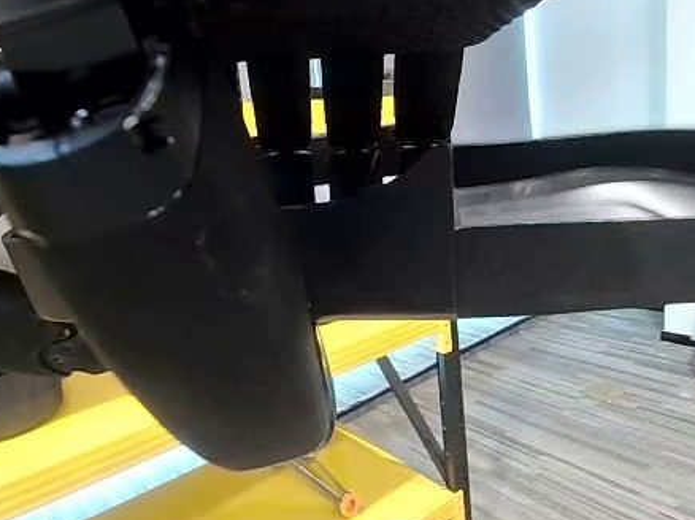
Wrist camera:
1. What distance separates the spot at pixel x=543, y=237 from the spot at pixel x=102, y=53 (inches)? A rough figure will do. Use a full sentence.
The real-world distance between the spot at pixel x=543, y=237 and the spot at pixel x=102, y=53 is approximately 3 inches.
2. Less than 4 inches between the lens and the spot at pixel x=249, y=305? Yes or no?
Yes.
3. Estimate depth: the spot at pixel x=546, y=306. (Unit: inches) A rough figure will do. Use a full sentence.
Relative to the camera, the spot at pixel x=546, y=306 sits at a depth of 4 inches.
